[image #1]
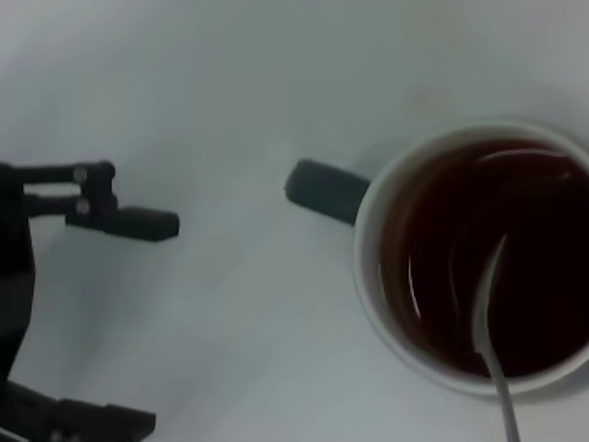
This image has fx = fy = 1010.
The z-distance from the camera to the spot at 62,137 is 435mm.
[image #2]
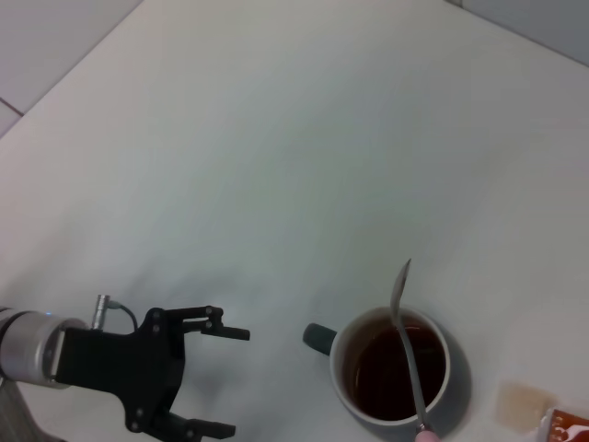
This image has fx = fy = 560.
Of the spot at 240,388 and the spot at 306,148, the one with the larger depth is the spot at 306,148.
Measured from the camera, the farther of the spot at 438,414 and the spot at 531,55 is the spot at 531,55.
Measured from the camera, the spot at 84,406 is 525mm away.
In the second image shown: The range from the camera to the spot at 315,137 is 563mm.
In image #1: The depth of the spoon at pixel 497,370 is 348mm.
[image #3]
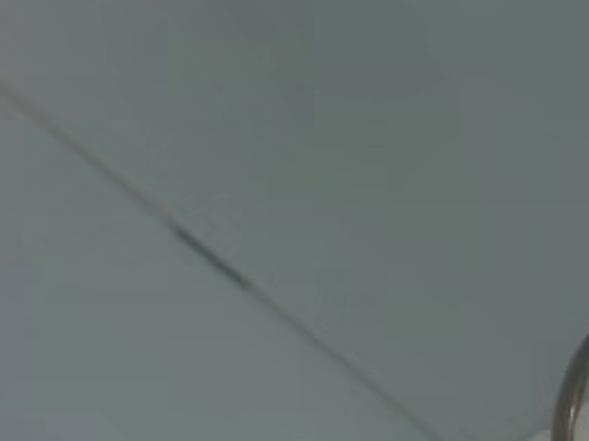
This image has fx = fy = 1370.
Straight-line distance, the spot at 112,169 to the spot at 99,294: 96mm.
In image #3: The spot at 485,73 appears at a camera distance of 548mm.
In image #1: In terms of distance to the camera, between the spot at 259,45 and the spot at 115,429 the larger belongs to the spot at 259,45.
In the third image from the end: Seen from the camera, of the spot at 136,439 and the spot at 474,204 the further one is the spot at 474,204.
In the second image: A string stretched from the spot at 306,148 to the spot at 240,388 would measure 238mm.
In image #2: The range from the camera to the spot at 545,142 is 474mm.
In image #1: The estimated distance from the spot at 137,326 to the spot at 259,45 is 125mm.
